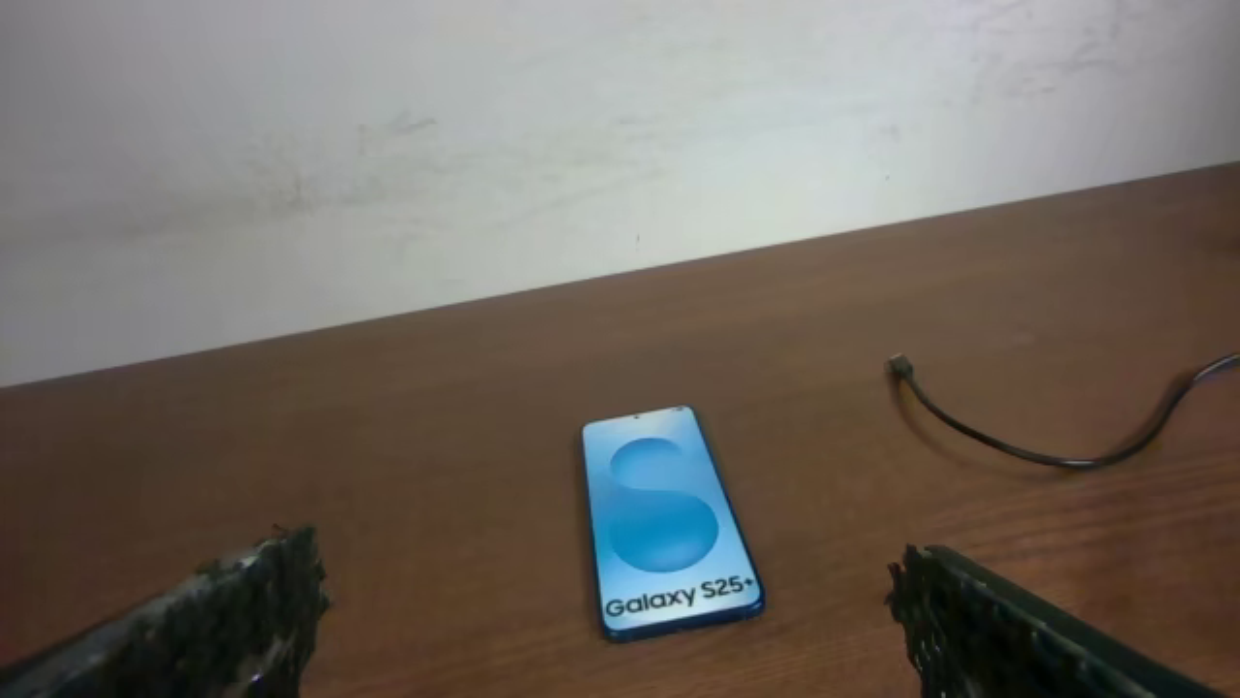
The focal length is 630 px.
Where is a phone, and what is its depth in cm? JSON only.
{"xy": [673, 563], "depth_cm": 30.3}
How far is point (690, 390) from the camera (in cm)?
44.4
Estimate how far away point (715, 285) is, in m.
0.585
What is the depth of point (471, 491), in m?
0.379
